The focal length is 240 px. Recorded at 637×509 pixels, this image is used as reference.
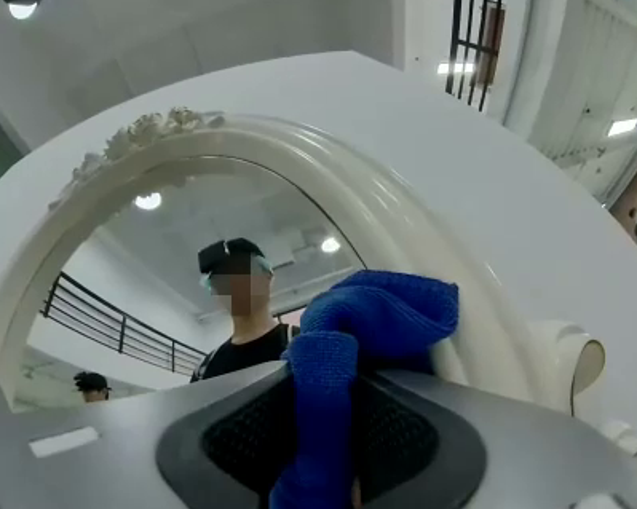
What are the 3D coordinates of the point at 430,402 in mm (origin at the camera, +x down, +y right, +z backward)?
(45, 33, -63)

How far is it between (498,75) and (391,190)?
8.369 ft

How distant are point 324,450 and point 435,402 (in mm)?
53

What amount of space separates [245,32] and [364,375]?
13.504ft

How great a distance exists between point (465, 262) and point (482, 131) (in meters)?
0.263

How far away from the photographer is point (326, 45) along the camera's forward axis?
2.932 metres

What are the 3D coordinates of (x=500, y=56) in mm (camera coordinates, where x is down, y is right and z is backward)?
(-1672, 1553, -1365)

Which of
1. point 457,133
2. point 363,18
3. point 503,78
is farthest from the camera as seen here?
point 363,18

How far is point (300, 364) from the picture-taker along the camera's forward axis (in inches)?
3.55

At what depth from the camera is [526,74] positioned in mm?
1270

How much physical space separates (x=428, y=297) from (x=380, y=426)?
0.190 feet

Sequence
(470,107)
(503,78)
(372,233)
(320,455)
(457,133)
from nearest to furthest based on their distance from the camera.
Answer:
(320,455), (372,233), (457,133), (470,107), (503,78)

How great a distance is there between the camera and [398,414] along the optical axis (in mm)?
68

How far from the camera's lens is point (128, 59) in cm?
228.7

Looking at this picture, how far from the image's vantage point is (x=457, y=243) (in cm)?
11.3

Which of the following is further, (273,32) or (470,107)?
(273,32)

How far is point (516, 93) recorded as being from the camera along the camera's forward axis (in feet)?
4.781

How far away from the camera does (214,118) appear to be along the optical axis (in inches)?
9.80

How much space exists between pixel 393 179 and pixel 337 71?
0.494m

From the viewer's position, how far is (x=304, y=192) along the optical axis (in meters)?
0.191

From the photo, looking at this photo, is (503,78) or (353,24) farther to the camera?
(353,24)

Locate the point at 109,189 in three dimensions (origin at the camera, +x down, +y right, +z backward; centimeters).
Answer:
(-9.0, -30.4, -28.0)

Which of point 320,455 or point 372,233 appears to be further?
point 372,233
